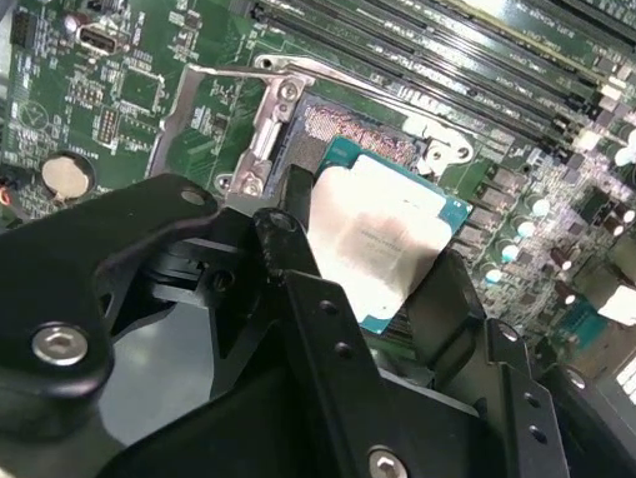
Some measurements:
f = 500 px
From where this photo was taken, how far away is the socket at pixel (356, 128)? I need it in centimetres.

21.9

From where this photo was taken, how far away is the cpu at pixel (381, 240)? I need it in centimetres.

14.5

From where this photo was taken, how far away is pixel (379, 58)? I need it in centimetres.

20.6

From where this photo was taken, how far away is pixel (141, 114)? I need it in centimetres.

22.0

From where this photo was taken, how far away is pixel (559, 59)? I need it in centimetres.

20.6

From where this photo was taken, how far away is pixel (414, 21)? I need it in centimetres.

19.9

